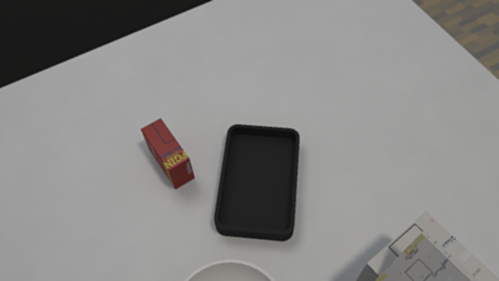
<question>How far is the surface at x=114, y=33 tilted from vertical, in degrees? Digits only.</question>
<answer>0</answer>
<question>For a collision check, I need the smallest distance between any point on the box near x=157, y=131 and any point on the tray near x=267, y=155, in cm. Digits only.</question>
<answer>3.2</answer>
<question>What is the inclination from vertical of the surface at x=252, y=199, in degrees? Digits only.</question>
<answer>90</answer>
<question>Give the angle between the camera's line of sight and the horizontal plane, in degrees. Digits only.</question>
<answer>59</answer>
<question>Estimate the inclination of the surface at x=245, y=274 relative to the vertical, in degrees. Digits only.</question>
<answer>35</answer>
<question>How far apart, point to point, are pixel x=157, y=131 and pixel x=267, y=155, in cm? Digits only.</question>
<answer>12.9</answer>
